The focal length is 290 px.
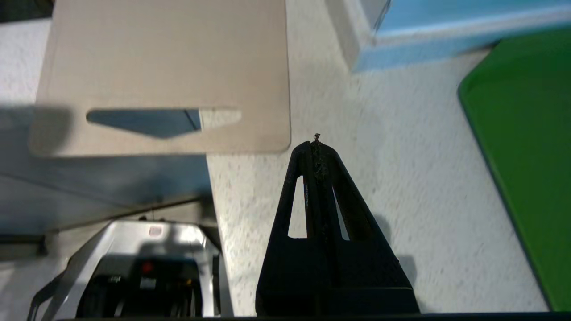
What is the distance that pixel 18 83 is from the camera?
28.4 centimetres

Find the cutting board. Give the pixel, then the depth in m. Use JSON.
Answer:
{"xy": [169, 63], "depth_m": 0.302}

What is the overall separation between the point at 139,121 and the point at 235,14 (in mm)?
160

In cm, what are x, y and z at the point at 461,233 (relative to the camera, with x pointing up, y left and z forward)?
(-7.1, -17.1, 28.2)

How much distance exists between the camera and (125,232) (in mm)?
852

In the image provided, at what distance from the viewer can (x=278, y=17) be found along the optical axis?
1.076 feet

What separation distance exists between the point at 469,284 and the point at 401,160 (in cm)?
13.2

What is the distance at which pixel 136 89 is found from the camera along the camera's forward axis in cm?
29.1

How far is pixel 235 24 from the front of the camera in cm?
32.1

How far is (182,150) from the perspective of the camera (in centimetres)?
27.9

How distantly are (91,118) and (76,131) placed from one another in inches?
0.80

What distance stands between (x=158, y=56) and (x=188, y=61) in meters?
0.032

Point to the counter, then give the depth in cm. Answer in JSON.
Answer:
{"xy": [392, 178], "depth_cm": 29.3}

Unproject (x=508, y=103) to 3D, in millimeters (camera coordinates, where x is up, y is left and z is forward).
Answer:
(68, -257, 332)

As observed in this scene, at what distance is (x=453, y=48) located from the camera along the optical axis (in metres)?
0.321

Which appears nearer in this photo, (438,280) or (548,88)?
(438,280)

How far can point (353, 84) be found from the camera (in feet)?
1.045
